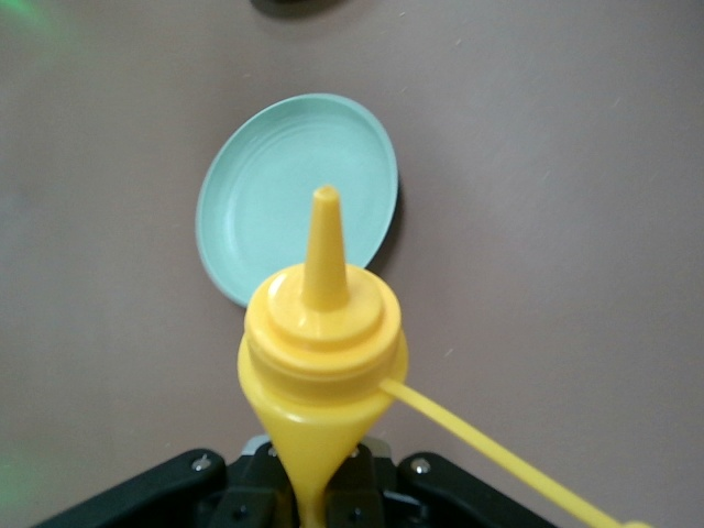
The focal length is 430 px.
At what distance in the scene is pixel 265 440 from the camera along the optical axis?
0.123 meters

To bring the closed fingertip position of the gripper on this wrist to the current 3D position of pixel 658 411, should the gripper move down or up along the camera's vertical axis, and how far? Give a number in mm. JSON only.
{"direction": "down", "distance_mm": 31}

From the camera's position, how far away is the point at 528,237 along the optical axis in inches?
12.29

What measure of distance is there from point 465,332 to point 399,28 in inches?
11.35

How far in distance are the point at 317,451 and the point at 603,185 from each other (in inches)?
11.42

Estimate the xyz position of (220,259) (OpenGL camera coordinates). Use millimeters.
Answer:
(-124, 6, -395)

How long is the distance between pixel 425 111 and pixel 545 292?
0.597 feet

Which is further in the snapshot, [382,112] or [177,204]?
[177,204]

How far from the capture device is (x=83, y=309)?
47.8cm

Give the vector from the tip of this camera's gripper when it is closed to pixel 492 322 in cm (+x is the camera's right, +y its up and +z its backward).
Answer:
(11.1, 1.8, -14.5)

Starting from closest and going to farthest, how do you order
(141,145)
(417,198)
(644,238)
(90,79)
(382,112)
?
1. (644,238)
2. (417,198)
3. (382,112)
4. (141,145)
5. (90,79)

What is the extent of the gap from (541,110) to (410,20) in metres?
0.157

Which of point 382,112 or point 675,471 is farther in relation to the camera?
point 382,112

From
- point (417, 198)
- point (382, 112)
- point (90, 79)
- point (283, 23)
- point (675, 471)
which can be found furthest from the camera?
point (90, 79)

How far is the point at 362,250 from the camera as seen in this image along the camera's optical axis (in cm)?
34.6

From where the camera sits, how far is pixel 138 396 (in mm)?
420

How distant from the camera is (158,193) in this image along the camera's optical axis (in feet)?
1.548

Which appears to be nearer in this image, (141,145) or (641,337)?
(641,337)

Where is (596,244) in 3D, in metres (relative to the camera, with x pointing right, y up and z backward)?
(0.168, 0.015, -0.294)

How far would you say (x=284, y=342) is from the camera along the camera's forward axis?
98 mm

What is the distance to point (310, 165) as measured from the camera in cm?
39.2

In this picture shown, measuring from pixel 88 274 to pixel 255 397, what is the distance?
47.7 cm

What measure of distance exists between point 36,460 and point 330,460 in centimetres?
51.0

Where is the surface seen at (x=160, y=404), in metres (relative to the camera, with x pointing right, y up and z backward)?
(-0.187, -0.133, -0.408)

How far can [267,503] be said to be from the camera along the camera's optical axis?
9.0 centimetres

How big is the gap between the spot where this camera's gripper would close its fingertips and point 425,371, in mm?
169

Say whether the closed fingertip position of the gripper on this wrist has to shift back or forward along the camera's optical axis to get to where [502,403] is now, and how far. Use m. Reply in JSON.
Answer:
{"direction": "forward", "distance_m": 0.131}
